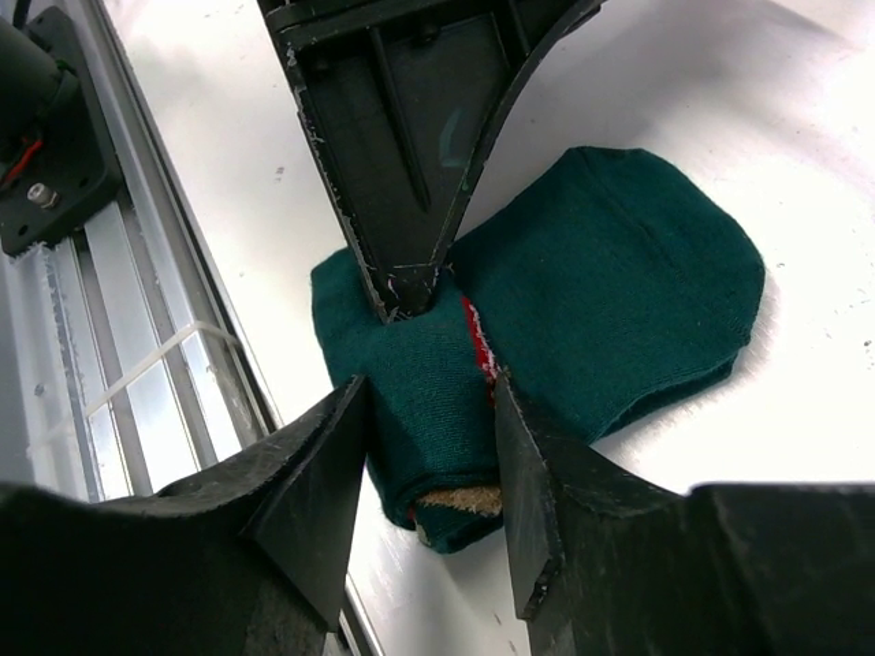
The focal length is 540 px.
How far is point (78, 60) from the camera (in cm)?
31.7
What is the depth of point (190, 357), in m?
0.212
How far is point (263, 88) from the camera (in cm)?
26.5
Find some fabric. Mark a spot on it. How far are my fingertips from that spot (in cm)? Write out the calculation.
Where the fingertips would meet: at (429, 392), depth ~ 14.9 cm
Fabric: at (611, 286), depth ~ 15.9 cm
Forward = object depth - fingertip depth = 15.9 - 14.9 = 1.0 cm
Right of the fingertips ~ 5.4 cm
Down from the fingertips ~ -3.0 cm
Total distance = sqrt(forward**2 + right**2 + down**2) = sqrt(1.0**2 + 5.4**2 + (-3.0)**2) = 6.3 cm
